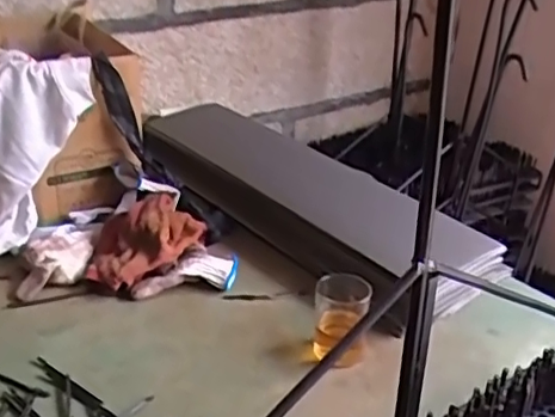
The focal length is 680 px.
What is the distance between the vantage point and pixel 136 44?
4.346ft

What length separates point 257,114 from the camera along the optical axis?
1584 mm

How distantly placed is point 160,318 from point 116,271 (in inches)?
3.75

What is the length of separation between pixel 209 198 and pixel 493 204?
2.211ft

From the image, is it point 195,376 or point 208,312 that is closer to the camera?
point 195,376

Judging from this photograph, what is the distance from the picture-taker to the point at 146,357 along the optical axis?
0.714 m

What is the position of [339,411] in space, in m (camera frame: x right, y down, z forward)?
(0.060, 0.197, 0.656)

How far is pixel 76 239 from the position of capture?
0.878 metres

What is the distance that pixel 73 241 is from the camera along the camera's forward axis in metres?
0.873

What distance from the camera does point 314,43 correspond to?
5.542ft

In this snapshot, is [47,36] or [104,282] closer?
[104,282]

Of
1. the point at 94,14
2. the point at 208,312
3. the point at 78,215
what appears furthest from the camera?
the point at 94,14

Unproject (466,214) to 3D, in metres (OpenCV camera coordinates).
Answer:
(0.387, 0.013, 1.412)

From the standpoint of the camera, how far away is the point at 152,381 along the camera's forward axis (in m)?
0.682

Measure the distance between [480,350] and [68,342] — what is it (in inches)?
17.58

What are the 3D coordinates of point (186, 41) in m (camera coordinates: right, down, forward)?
(-0.182, -0.334, 1.349)

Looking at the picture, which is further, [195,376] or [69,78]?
[69,78]

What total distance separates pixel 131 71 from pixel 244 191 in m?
0.229

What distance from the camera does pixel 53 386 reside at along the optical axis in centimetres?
67.6

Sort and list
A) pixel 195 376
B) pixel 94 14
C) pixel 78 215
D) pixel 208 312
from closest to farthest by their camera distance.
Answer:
pixel 195 376 < pixel 208 312 < pixel 78 215 < pixel 94 14

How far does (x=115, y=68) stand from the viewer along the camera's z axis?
89.4 centimetres

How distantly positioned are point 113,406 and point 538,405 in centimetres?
38.3

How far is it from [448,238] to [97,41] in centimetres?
60.9
